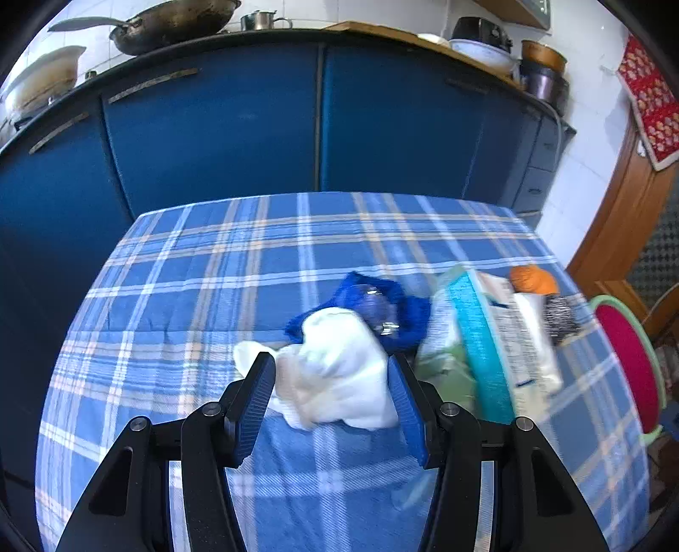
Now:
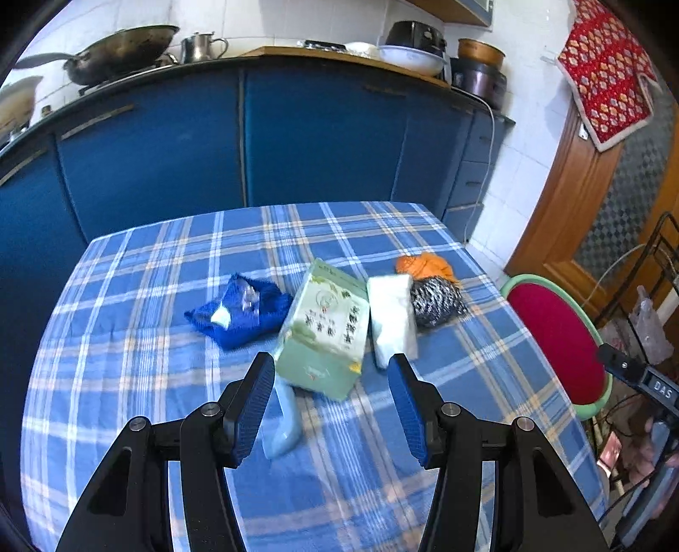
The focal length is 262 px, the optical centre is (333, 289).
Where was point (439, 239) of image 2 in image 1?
[537, 250]
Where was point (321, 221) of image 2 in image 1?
[423, 216]
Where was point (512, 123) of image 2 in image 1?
[573, 132]
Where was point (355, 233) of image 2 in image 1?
[461, 235]
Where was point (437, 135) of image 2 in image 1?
[508, 137]
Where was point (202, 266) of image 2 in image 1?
[290, 255]
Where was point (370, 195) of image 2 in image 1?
[445, 192]
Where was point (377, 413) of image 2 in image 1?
hidden
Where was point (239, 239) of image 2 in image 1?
[332, 227]
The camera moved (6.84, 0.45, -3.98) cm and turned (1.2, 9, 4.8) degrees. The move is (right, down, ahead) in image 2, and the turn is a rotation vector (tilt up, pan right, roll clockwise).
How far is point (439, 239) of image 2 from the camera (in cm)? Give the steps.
Match in image 1: (537, 250)
Lens distortion: too large to triangulate
Depth ≈ 34.0 cm
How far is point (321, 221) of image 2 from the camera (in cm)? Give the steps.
Match in image 1: (423, 216)
Lens distortion: too large to triangulate
Depth ≈ 34.3 cm
